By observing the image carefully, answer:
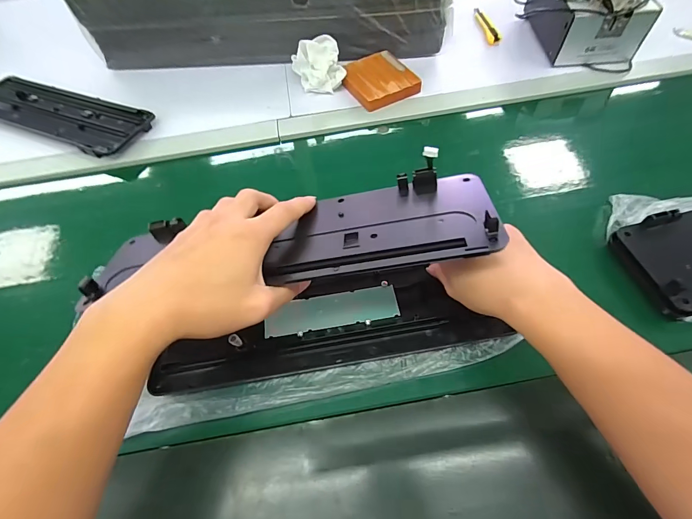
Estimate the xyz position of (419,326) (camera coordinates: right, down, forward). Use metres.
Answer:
(0.075, 0.068, 0.363)

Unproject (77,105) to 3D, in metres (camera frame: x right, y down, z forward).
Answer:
(-0.446, -0.255, 0.589)

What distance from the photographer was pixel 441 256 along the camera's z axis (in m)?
0.26

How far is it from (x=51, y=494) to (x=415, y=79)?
1.989 feet

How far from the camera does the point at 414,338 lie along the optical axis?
0.36 meters

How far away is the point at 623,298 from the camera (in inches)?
15.38

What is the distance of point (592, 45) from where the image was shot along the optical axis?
0.56m

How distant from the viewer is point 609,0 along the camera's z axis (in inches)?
20.21

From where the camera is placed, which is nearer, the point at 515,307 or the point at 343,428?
the point at 515,307

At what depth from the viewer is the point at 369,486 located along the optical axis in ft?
0.96

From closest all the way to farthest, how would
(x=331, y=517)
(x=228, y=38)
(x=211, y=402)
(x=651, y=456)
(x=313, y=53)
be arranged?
(x=651, y=456) < (x=331, y=517) < (x=211, y=402) < (x=313, y=53) < (x=228, y=38)

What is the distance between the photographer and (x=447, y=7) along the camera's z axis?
0.57 metres

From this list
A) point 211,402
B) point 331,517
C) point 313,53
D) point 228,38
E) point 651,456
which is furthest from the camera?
point 228,38

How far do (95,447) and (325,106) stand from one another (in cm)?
52.6

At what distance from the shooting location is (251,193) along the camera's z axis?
0.31m

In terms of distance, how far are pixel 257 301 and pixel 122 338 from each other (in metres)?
0.09

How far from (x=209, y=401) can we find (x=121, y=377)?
14.0 centimetres

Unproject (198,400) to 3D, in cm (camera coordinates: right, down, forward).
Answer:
(-13.8, 13.1, 33.1)

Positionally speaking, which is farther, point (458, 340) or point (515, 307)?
point (458, 340)

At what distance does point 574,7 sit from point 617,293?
17.20 inches

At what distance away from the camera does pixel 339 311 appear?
37.5cm

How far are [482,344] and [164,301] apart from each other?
28.7 centimetres

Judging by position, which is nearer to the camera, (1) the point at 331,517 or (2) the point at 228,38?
(1) the point at 331,517
